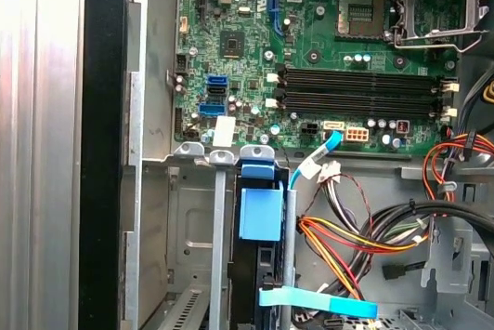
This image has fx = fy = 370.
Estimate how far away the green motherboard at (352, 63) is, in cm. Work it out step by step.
Physical size ≈ 24.5 cm
Endpoints: (175, 63), (456, 63)
Size in the image = 456 − 175 = 281 px
Depth = focal length × physical size / size in the image = 370 × 24.5 / 281 = 32.3 cm
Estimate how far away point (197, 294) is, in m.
0.329
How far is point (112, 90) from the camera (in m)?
0.168
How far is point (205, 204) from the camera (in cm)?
34.7
